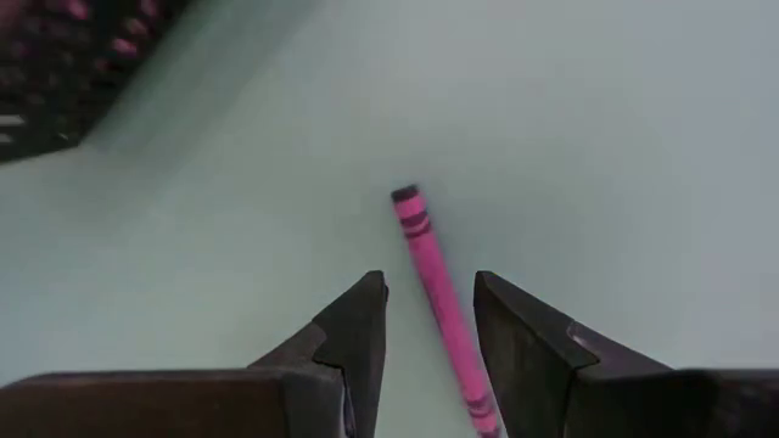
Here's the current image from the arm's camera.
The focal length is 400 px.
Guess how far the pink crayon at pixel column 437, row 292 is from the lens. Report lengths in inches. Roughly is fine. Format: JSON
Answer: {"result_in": 4}
